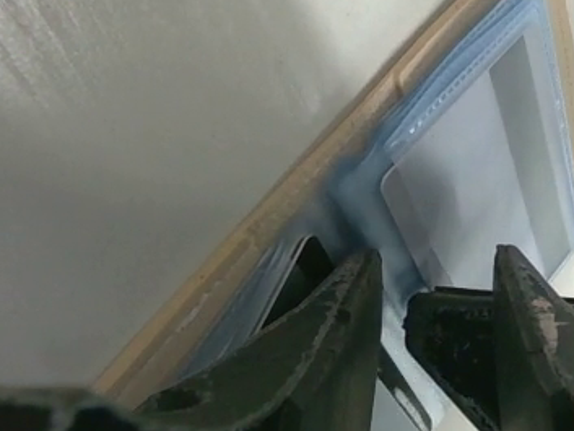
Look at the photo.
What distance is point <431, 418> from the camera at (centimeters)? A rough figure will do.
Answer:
19
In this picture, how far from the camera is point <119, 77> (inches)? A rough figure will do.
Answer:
4
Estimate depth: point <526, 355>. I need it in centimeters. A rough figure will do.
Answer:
8
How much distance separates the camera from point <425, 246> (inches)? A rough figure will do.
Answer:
6
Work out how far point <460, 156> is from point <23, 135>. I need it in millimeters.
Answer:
94
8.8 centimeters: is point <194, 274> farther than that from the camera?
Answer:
Yep.
